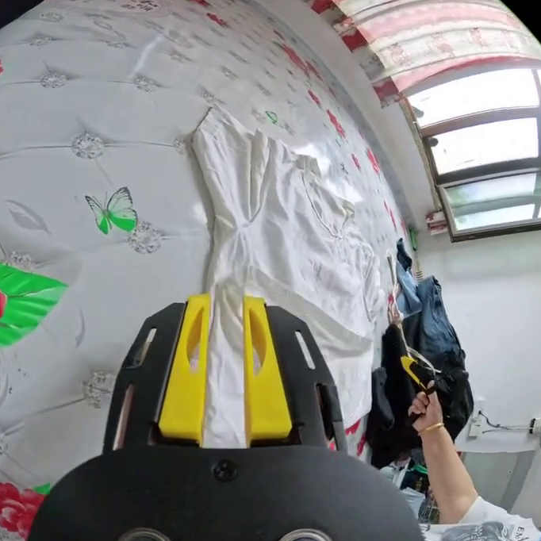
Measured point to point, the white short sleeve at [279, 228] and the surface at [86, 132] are 27.1 cm apart.
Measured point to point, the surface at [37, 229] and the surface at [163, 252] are 11.1 cm apart.
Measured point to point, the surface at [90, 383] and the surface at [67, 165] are 18.4 cm apart.
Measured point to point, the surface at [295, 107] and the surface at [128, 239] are 58.8 cm apart.
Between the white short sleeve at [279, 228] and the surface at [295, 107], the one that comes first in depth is the white short sleeve at [279, 228].
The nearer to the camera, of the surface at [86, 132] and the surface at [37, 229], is the surface at [37, 229].
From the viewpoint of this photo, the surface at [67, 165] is 12.7 cm away.
